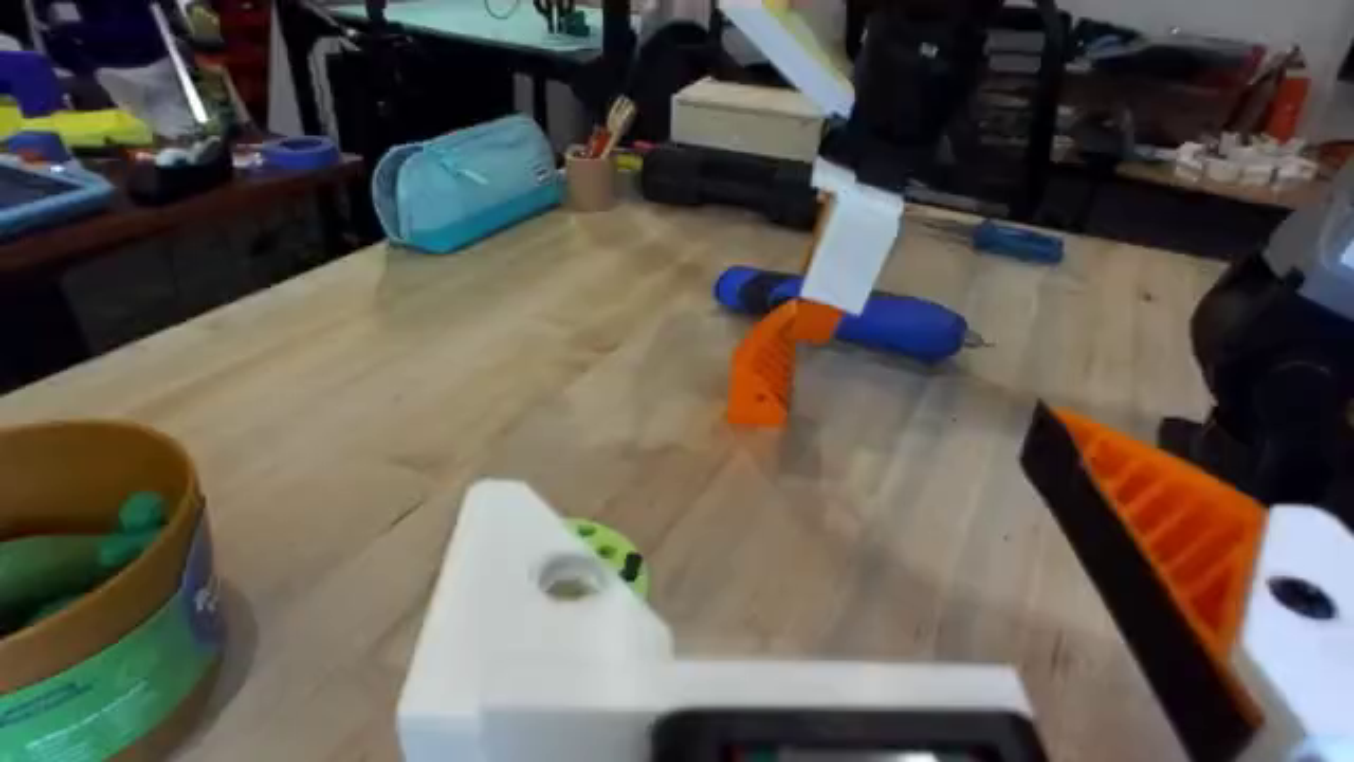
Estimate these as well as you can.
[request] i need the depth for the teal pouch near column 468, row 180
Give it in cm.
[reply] approx. 76.8 centimeters
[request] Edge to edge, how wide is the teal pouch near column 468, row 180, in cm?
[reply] approx. 10.3 centimeters
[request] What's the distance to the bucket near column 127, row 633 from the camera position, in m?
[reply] approx. 0.275 meters
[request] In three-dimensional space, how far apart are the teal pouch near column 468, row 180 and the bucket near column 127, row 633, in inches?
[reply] approx. 22.6 inches
